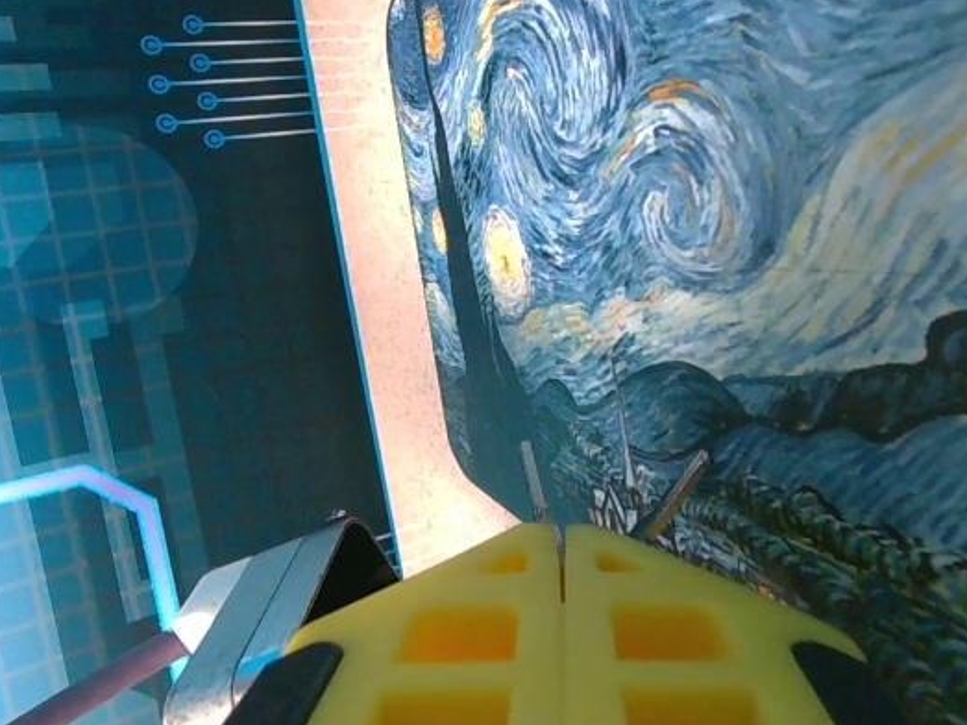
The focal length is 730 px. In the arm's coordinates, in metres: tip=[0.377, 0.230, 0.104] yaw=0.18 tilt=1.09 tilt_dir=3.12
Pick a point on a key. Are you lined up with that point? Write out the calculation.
Key: at (535, 487)
Going straight down, the gripper lands at: (706, 513)
Error right in the image ≈ -0.056 m
Error up in the image ≈ -0.025 m (measured in the arm's xy plane; from this camera angle, the point appears above the landing spot)
Image right, in the arm's axes = (cos(yaw), sin(yaw)) = (cos(0.18), sin(0.18)) = (0.984, 0.179)
Image up, in the arm's axes = (-sin(yaw), cos(yaw)) = (-0.179, 0.984)
Move = error right · image right + error up · image up = -0.056 · (0.984, 0.179) + (-0.025) · (-0.179, 0.984) = (-0.051, -0.035) m
Target = tip + move = (0.377, 0.230) + (-0.051, -0.035) = (0.326, 0.195) m
Length of the move = √((-0.051)² + (-0.035)²) = 0.062 m
Lined up (within 0.02 m)? 0.062 ≥ 0.02, so no
